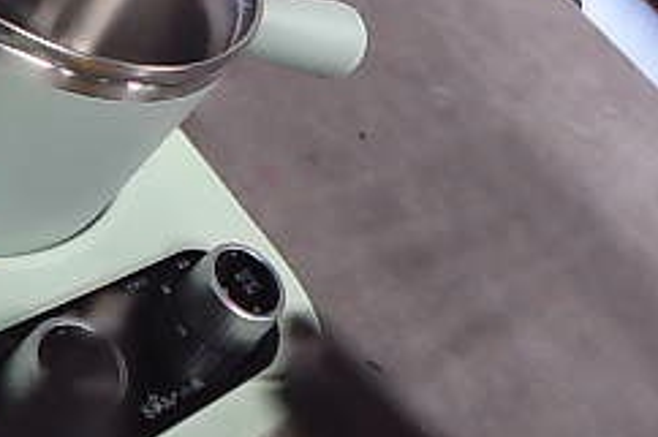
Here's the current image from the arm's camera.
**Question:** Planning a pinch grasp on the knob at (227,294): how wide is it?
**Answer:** about 3.8 centimetres

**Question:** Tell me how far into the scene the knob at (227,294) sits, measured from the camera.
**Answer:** about 41.2 centimetres

